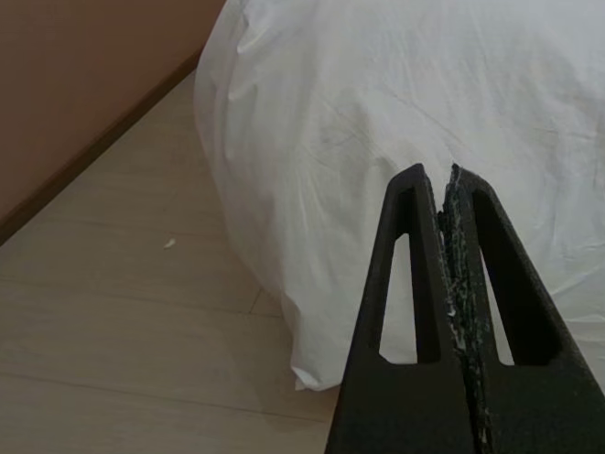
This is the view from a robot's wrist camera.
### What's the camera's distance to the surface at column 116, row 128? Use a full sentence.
The camera sees the surface at column 116, row 128 at a depth of 161.3 cm.

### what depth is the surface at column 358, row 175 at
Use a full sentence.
The surface at column 358, row 175 sits 59.7 cm from the camera.

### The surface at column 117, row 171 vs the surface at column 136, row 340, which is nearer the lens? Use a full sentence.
Of the surface at column 117, row 171 and the surface at column 136, row 340, the lower depth value goes to the surface at column 136, row 340.

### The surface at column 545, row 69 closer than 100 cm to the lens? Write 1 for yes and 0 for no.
1

